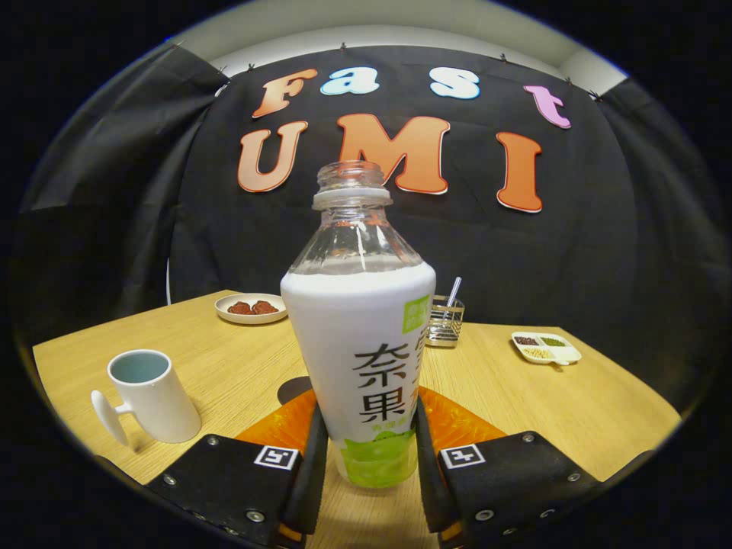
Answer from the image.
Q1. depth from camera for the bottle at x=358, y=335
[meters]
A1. Roughly 0.074 meters.

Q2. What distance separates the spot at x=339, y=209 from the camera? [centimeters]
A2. Roughly 8.5 centimeters.

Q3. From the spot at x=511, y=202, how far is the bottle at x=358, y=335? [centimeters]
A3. Roughly 67.9 centimeters.

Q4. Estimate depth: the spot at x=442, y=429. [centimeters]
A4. Roughly 8.4 centimeters.

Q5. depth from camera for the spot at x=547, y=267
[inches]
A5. Roughly 22.5 inches.

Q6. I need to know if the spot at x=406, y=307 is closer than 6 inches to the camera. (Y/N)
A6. Y.

